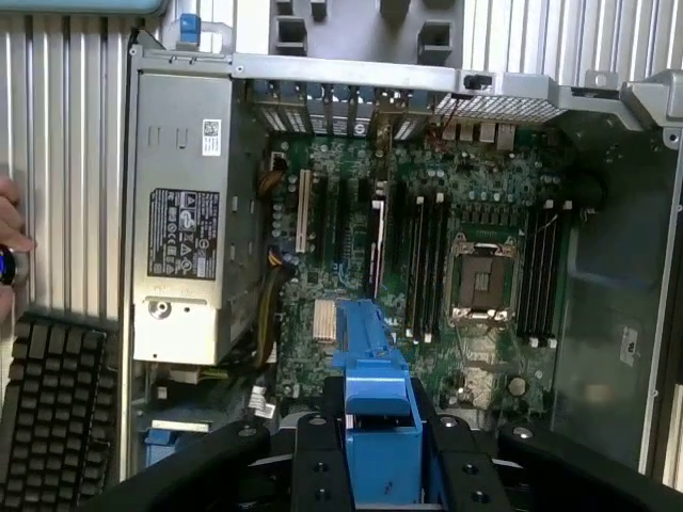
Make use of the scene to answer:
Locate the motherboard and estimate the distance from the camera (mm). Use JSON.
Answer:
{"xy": [427, 256], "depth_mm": 450}

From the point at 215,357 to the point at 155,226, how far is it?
106 mm

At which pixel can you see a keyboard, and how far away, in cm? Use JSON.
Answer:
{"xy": [53, 417], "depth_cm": 45.9}

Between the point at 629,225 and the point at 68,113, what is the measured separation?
0.58 meters

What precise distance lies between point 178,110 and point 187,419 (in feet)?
0.78

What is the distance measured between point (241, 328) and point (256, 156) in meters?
0.16

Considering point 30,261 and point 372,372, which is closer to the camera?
point 372,372

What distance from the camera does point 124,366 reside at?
308mm

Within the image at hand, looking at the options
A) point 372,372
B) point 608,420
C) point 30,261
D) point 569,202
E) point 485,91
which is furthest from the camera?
point 30,261

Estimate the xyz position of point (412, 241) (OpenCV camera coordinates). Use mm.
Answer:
(77, -21, 451)

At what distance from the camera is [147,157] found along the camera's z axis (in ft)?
0.98

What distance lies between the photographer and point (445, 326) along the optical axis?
46.2 centimetres

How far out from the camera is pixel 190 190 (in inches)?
11.89

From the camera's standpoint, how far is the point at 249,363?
0.40m

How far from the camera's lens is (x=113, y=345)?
1.504 ft

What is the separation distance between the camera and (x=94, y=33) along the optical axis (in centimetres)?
45.2

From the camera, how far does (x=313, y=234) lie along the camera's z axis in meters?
0.44

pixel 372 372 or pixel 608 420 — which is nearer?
pixel 372 372

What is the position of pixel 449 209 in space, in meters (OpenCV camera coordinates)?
(0.117, -0.055, 0.450)
